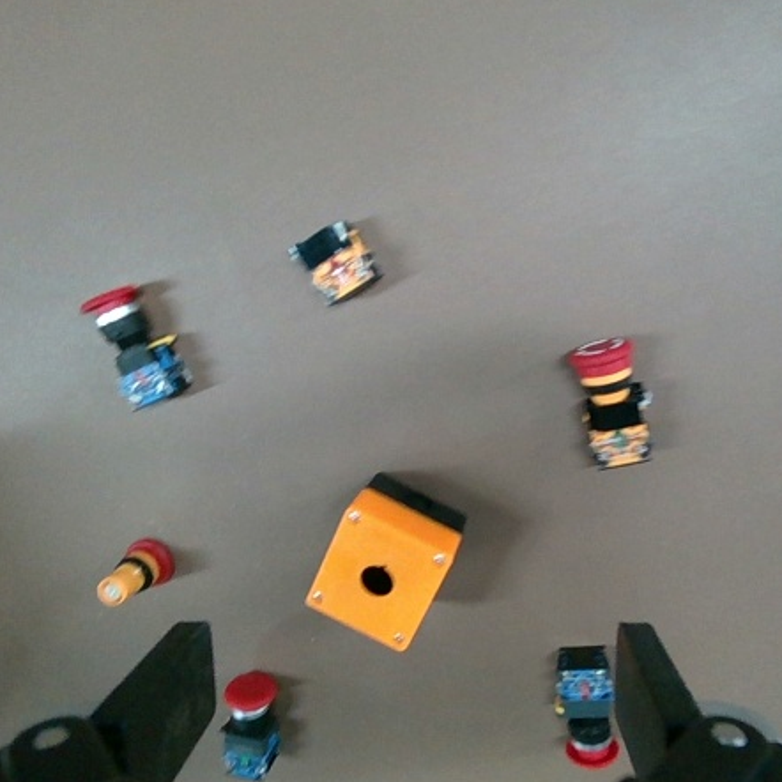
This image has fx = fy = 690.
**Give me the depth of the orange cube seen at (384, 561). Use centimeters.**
Maybe 42.3 cm.

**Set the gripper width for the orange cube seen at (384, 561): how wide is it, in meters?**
Around 0.073 m across.

